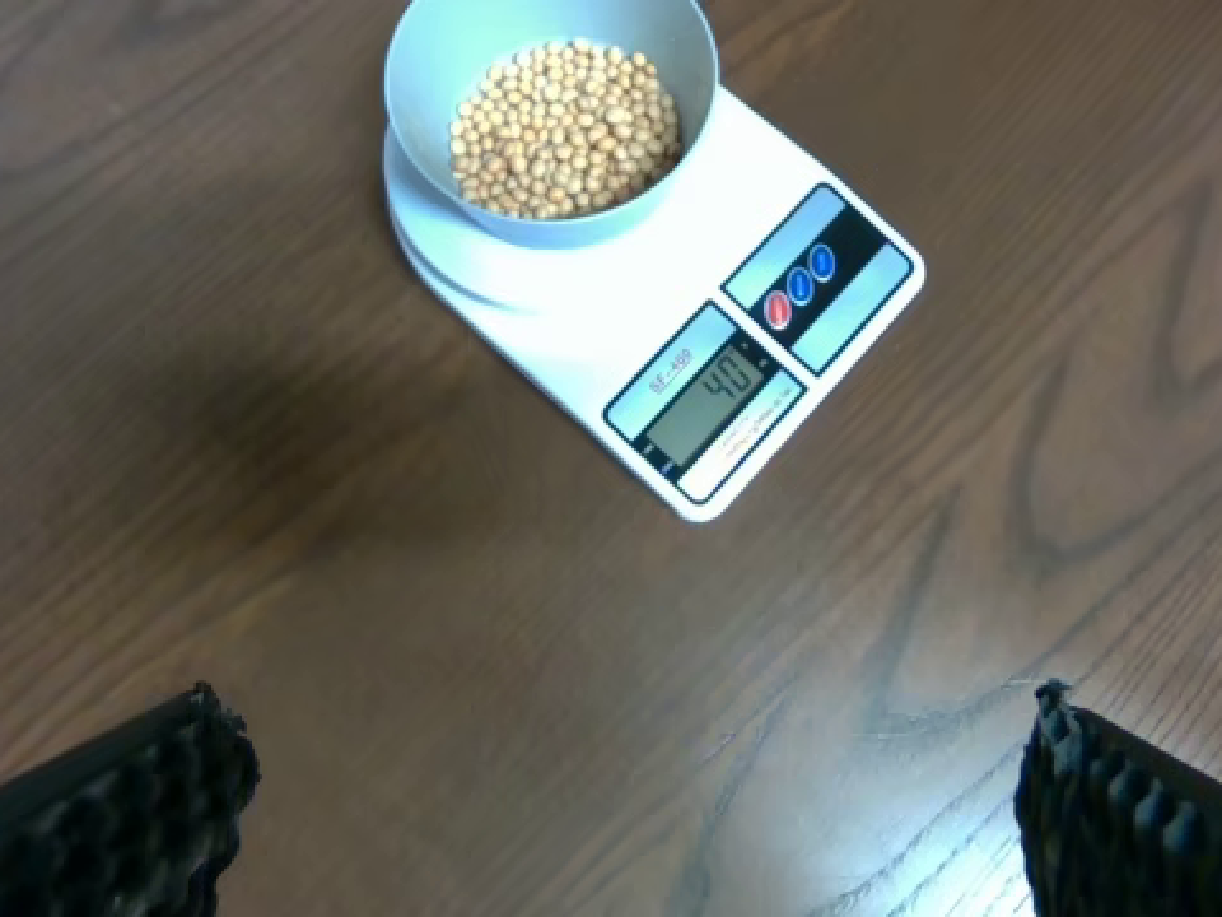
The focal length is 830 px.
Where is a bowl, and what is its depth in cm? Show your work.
Position in the image: (421, 103)
Opposite edges: (390, 123), (706, 123)
Size in pixels = 706 - 390 = 316 px
True size: about 11.6 cm
Depth = focal length * true size / size in pixels = 830 * 11.6 / 316 = 30.5 cm
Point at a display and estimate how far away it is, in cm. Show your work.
Position in the image: (726, 380)
Opposite edges: (661, 450), (748, 360)
Size in pixels = sqrt((748 - 661)^2 + (450 - 360)^2) = 125 px
True size: about 5.2 cm
Depth = focal length * true size / size in pixels = 830 * 5.2 / 125 = 34.5 cm
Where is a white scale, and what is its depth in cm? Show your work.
Position in the image: (688, 329)
Opposite edges: (517, 365), (748, 107)
Size in pixels = sqrt((748 - 517)^2 + (365 - 107)^2) = 346 px
True size: about 15.3 cm
Depth = focal length * true size / size in pixels = 830 * 15.3 / 346 = 36.7 cm
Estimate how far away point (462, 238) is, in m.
0.330
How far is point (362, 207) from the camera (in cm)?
37.7
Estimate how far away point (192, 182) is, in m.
0.379
